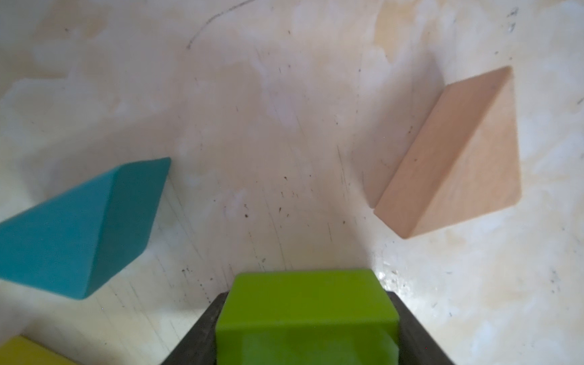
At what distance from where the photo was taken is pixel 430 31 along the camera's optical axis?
0.084m

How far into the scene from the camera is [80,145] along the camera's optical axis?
0.291 ft

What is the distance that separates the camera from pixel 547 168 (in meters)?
0.095

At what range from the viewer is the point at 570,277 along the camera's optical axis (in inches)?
4.16

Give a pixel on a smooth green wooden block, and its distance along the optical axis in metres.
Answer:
(307,335), 0.070 metres

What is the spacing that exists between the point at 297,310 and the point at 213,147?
64 mm

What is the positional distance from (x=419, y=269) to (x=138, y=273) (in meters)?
0.124

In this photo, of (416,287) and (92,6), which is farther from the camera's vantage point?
(416,287)

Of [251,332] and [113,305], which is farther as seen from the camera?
[113,305]

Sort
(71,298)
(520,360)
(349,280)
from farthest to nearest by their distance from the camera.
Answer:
(520,360) > (349,280) > (71,298)

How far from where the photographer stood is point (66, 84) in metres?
0.085

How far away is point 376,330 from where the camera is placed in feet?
0.233

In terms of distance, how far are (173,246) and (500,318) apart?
0.160m

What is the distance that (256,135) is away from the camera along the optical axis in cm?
8.9

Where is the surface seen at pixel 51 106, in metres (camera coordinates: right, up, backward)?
(-0.087, 0.026, -0.086)

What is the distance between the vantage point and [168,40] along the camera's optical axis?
0.272ft

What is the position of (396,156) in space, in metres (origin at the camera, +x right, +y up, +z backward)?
(0.044, 0.010, -0.092)

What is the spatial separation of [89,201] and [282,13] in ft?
0.274
